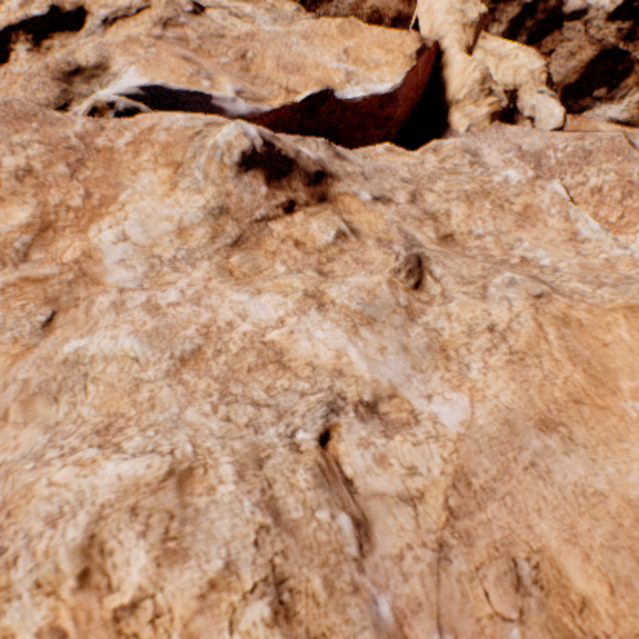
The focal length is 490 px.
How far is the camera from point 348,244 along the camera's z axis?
20.9 metres

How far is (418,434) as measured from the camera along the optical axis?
13.8 m

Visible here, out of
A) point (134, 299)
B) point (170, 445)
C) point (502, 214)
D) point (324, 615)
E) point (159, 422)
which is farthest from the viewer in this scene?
point (502, 214)

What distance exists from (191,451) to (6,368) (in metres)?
8.02

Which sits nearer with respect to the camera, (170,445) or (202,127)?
(170,445)

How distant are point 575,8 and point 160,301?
52735 mm

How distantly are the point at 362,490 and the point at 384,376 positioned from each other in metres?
3.98

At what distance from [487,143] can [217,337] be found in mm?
28405

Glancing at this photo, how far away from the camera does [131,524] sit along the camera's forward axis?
34.1 ft

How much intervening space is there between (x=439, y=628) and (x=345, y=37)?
40.2 m

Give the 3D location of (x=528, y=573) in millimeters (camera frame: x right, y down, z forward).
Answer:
(5293, 6437, 11913)

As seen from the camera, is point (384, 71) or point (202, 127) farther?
point (384, 71)

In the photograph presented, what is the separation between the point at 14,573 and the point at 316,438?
284 inches

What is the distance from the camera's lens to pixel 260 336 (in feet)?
53.2

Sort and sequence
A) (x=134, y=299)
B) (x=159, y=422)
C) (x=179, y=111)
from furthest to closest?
(x=179, y=111)
(x=134, y=299)
(x=159, y=422)

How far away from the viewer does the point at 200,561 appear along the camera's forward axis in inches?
394

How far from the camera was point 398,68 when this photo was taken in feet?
120

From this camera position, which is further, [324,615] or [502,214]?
[502,214]

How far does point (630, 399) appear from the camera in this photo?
580 inches

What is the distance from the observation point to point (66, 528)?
10158 millimetres

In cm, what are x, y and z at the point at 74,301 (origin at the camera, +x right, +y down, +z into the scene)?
(-871, -59, 1780)

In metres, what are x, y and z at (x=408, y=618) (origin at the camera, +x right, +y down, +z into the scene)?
(1.97, 6.60, 10.38)

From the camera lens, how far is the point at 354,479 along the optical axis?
12455 mm
